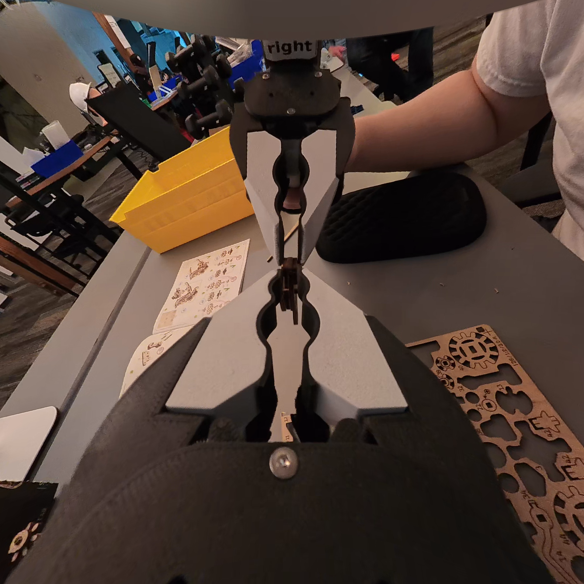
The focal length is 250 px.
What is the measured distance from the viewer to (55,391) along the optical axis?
0.366m

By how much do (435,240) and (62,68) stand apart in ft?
25.849

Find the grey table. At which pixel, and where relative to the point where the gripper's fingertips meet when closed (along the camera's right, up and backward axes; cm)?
[411, 303], offset (11.4, -2.5, -8.0)

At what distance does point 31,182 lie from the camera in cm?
180.4

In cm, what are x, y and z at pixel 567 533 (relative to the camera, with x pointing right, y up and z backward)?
(13.9, -12.2, -12.4)

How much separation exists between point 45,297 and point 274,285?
3.756 m

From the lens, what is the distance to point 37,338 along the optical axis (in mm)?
2170

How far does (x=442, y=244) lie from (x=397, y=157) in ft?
0.447

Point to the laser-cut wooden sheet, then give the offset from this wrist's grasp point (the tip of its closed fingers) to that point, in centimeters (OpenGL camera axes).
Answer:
(505, 426), offset (13.7, -10.1, -0.4)

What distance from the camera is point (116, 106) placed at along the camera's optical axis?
3.234 feet

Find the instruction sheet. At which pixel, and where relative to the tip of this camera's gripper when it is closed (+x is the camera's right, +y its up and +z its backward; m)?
[205, 284], offset (-0.134, -0.003, -0.227)

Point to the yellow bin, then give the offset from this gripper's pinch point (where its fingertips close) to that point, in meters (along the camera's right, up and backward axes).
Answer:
[186,202], offset (-0.182, 0.140, -0.271)

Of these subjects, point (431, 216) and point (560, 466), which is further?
point (431, 216)

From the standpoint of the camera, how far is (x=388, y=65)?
1.570 meters

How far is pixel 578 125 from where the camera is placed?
0.182m

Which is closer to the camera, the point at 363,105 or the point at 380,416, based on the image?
the point at 380,416

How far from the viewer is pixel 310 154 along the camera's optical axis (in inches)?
6.73

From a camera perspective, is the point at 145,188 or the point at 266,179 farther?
the point at 145,188

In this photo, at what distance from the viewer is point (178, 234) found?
477 mm

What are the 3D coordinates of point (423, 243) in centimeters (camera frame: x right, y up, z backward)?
(13.5, 4.9, -25.1)

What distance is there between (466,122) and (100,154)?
292.0 cm
